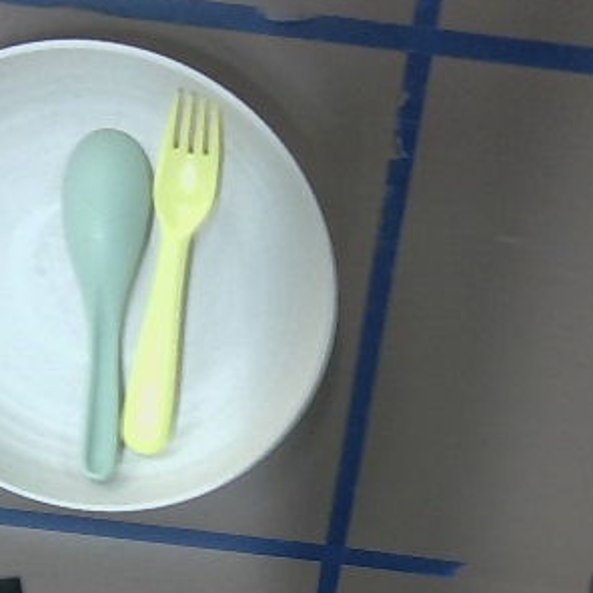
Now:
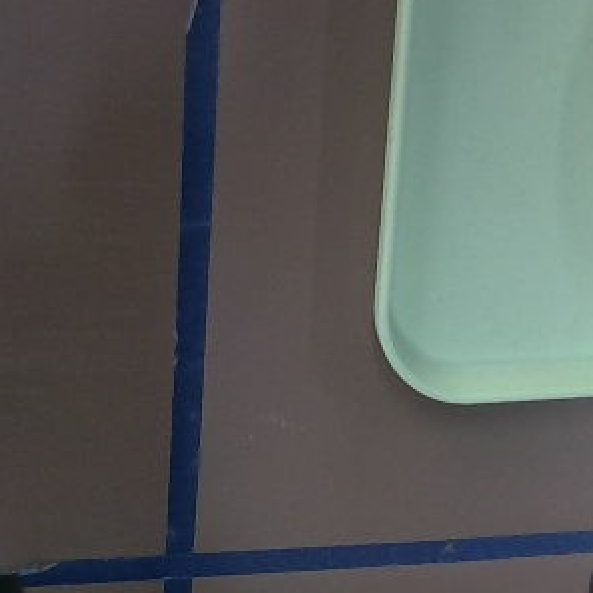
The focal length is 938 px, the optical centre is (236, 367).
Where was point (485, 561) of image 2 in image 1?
out of view
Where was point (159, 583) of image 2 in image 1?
[407, 56]
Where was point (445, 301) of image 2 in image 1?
out of view
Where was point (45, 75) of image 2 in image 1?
out of view
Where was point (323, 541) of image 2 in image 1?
[564, 39]
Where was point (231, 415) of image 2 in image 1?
out of view
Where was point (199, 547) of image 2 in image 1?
[449, 24]
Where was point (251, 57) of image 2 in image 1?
out of view
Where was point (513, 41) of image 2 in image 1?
out of view
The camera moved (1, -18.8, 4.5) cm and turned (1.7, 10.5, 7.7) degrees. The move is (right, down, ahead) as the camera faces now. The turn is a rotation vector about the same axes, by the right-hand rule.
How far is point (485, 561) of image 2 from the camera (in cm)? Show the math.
In image 1: out of view, so can't triangulate
Depth: about 35.1 cm
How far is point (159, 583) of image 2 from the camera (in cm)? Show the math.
In image 1: (407, 56)
Lens distortion: small
With the camera's turn undone = (407, 56) rotated by (-1.7, -10.5, -7.7) degrees = (193, 82)
Disparity in y = 82 - 583 = -501 px
Pixels from centre = 82 - 367 = -285 px
Depth = (focal length * move down - pixels from centre * move ahead) / disparity = (938 * (-18.8) - (-285) * 4.5) / (-501) = (-17634.4 - (-1282.5)) / (-501) = -16351.9 / (-501) = 32.6 cm
